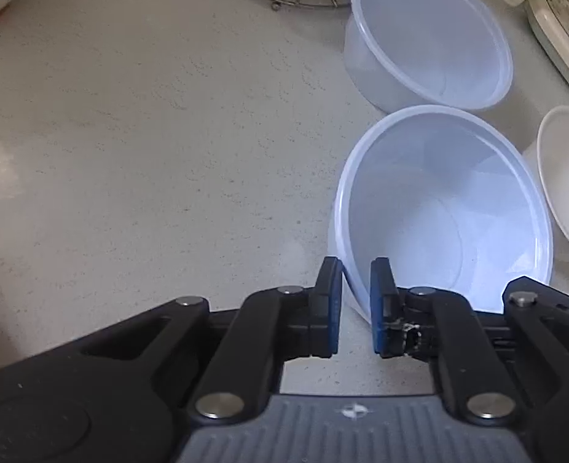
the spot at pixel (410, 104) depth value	0.25 m
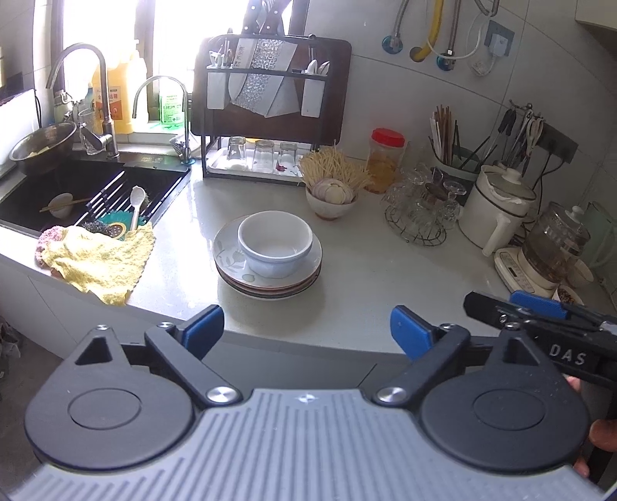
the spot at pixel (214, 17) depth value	0.66 m
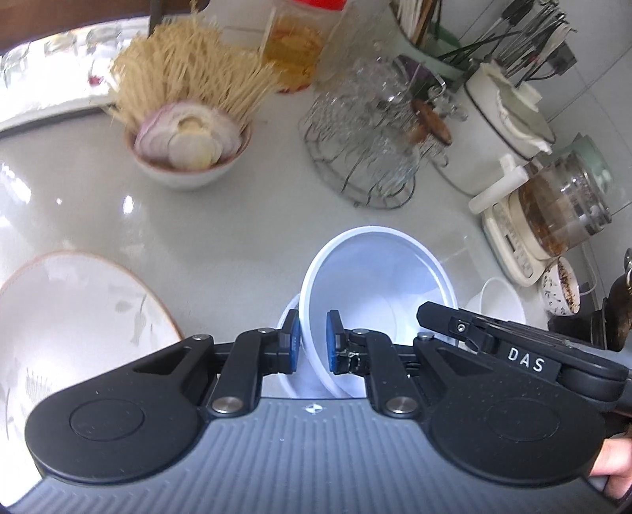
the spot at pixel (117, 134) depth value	0.27 m
